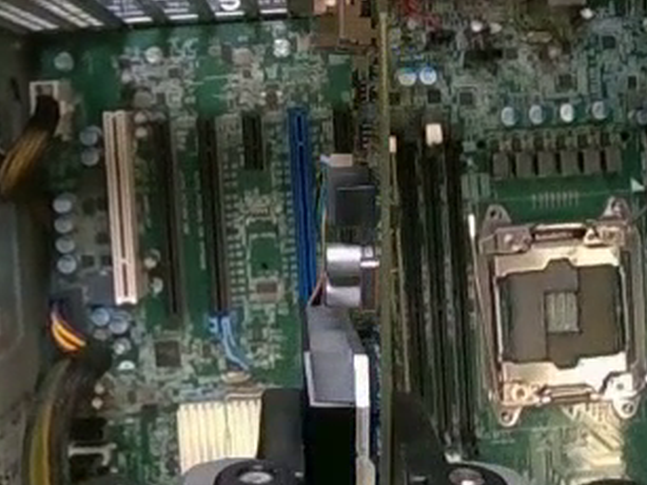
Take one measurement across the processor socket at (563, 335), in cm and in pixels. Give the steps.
Actual size ~ 8.1 cm
Edge pixels: (555, 224), (568, 401)
Size in pixels = sqrt((568 - 555)**2 + (401 - 224)**2) = 177 px
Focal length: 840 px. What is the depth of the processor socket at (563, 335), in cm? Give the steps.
Distance from the camera = focal length * actual size / size in pixels = 840 * 8.1 / 177 = 38.4 cm
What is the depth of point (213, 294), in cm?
37.4
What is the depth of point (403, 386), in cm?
37.7
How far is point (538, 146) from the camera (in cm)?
37.7
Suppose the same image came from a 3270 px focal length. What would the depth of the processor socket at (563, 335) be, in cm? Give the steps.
Distance from the camera = focal length * actual size / size in pixels = 3270 * 8.1 / 177 = 149.6 cm
